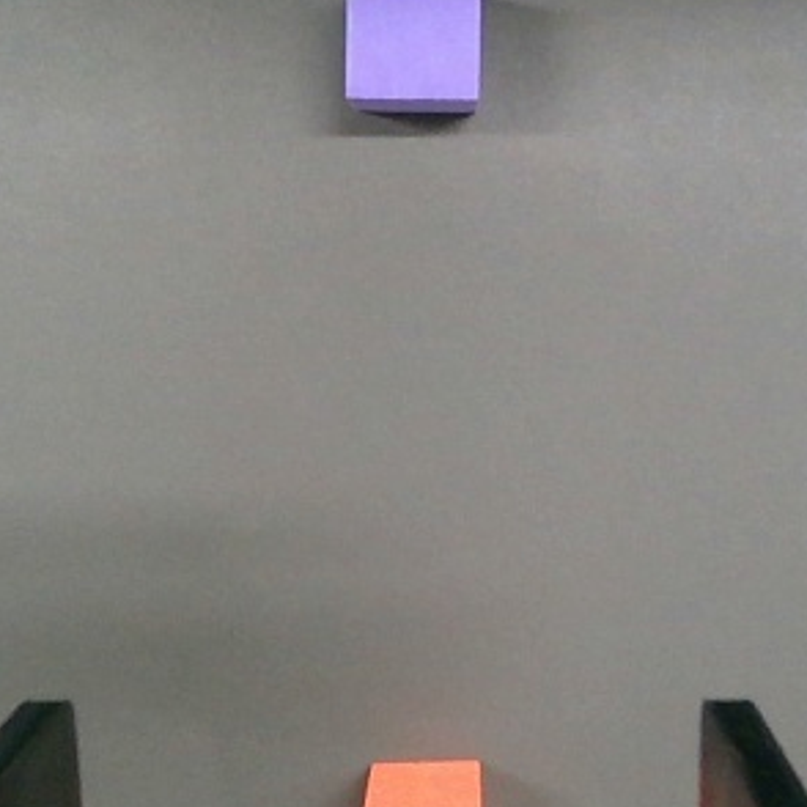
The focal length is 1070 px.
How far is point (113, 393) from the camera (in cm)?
55.9
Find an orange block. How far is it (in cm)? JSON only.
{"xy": [421, 805], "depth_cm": 55.1}
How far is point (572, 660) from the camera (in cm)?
57.5
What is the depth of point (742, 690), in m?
0.575
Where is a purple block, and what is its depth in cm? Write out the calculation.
Location: (410, 15)
Edges: (347, 39), (478, 39)
Size in the image = 478 - 347 = 131 px
Actual size ≈ 6.0 cm
Distance from the camera = focal length · actual size / size in the image = 1070 · 6.0 / 131 = 49.0 cm
